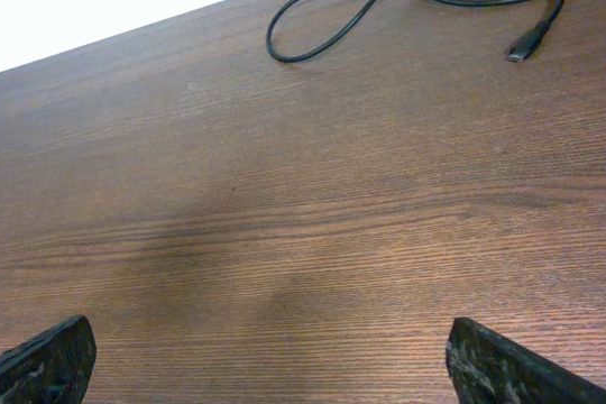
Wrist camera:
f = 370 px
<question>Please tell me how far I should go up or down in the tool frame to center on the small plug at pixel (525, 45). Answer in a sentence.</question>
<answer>The up/down offset of the small plug at pixel (525, 45) from the tool axis, in gripper coordinates, is 6.5 cm up.</answer>
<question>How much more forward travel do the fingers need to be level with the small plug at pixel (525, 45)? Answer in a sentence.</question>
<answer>Counting only the direction the gripper points, the small plug at pixel (525, 45) is ahead of the jaw tips by 25.9 cm.</answer>
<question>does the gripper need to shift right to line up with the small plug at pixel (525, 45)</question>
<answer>Yes.</answer>
